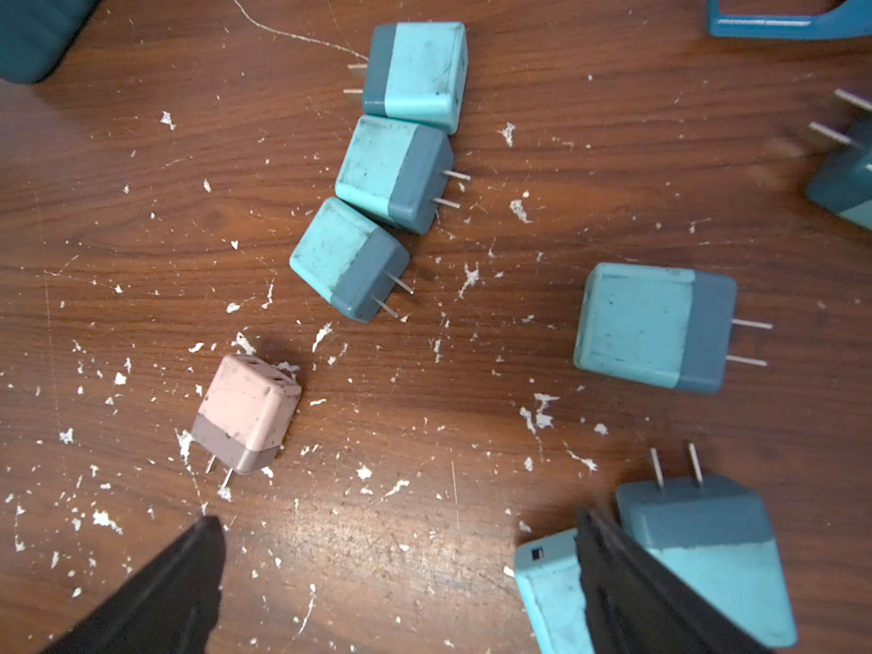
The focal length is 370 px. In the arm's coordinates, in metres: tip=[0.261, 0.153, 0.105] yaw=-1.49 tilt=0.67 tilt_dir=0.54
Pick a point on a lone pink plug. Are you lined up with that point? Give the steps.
Lone pink plug: at (247, 416)
Where the gripper would land if lowered vertically: (446, 464)
Error right in the image ≈ -0.095 m
Error up in the image ≈ 0.021 m
Image right, in the arm's axes = (cos(yaw), sin(yaw)) = (cos(-1.49), sin(-1.49)) = (0.081, -0.997)
Image up, in the arm's axes = (-sin(yaw), cos(yaw)) = (0.997, 0.081)
Move = error right × image right + error up × image up = -0.095 × (0.081, -0.997) + 0.021 × (0.997, 0.081) = (0.013, 0.096) m
Target = tip + move = (0.261, 0.153) + (0.013, 0.096) = (0.274, 0.249) m
Distance to move = √(0.013² + 0.096²) = 0.097 m
Lined up (within 0.02 m)? 0.097 ≥ 0.02, so no
